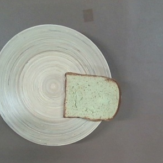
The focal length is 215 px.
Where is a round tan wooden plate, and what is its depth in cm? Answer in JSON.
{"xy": [30, 82], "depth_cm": 56.2}
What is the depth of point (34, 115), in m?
0.57
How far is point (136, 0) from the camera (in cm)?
52.5
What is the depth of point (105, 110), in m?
0.51
